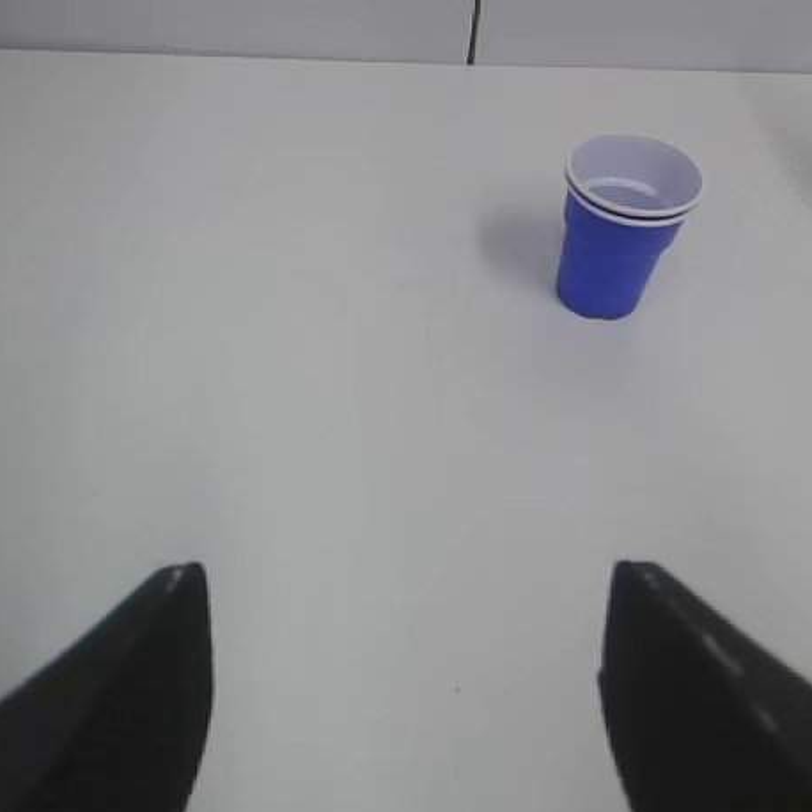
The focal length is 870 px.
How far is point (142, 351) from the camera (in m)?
0.487
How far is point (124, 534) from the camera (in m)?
0.412
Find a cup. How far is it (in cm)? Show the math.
Position in the image: (635, 187)
Opposite edges: (623, 316), (638, 136)
Size in pixels = √((638 − 623)² + (316 − 136)²) = 181 px
Real size ≈ 10.3 cm
Depth = focal length × real size / size in pixels = 870 × 10.3 / 181 = 49.5 cm
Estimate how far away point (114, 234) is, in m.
0.550
